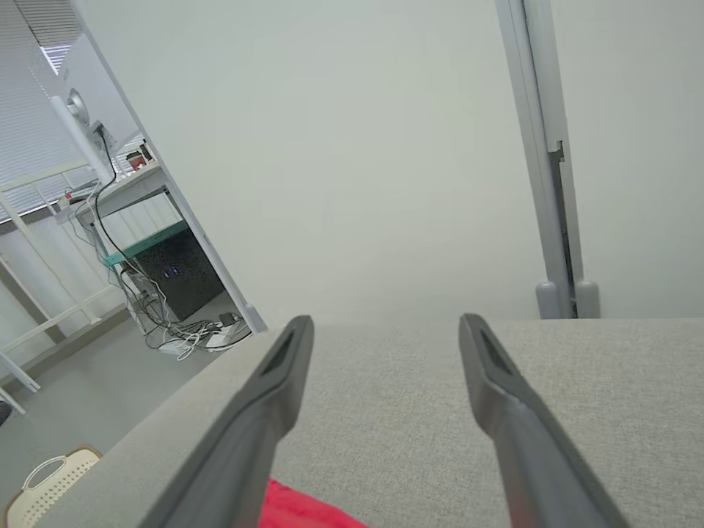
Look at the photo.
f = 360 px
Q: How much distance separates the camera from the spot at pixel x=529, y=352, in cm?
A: 36.1 centimeters.
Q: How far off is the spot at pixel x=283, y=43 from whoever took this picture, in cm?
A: 76.1 centimeters.
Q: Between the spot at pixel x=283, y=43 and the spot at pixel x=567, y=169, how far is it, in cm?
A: 59.3 centimeters.
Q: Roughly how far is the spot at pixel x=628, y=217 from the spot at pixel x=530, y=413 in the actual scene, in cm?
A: 65.9 centimeters.
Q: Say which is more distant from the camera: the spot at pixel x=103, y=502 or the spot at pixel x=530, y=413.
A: The spot at pixel x=103, y=502.
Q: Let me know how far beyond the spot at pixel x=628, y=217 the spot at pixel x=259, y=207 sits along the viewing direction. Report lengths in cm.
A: 45.2 centimeters.
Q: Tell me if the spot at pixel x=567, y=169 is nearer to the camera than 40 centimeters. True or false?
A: False.
